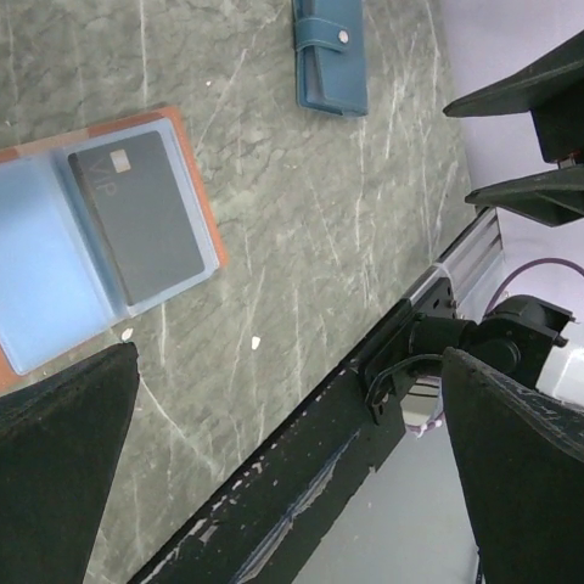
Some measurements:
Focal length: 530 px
quick one: does the grey credit card move right or left to get to the card holder at pixel 337,23?
[a] left
[b] right
b
Going by the picture alone, is the grey credit card up or down from the card holder at pixel 337,23? Pick one.
[a] down
[b] up
a
Given a maximum jaw aperture of 2 cm, is the grey credit card narrow enough to be grasped between the jaws?
[a] Yes
[b] No
b
